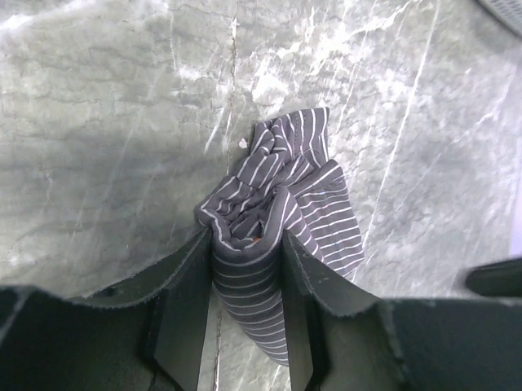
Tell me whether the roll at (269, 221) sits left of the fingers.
Nope.
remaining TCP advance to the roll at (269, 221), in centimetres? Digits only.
0.6
